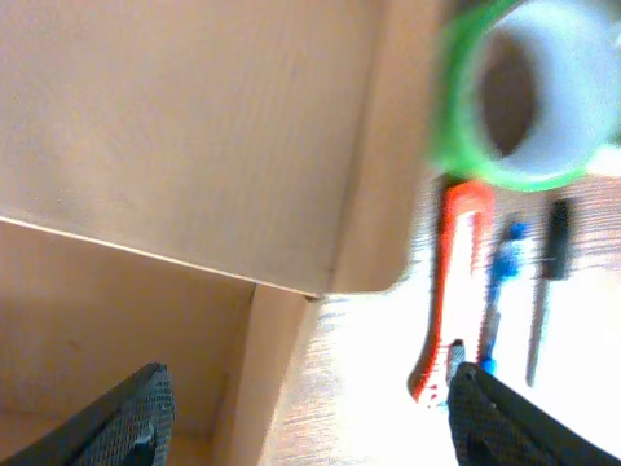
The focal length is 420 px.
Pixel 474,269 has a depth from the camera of 25.9 cm.
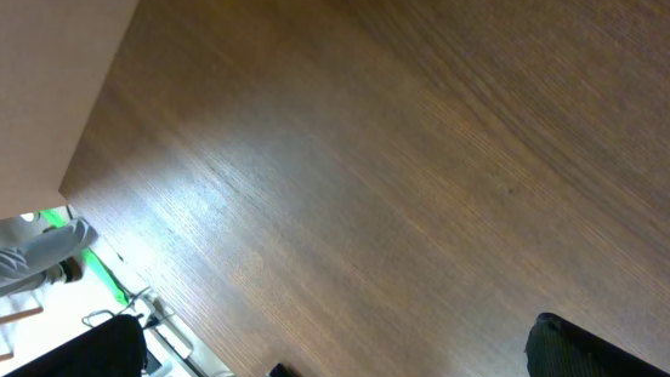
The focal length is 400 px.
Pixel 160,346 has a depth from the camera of 166.5 cm.
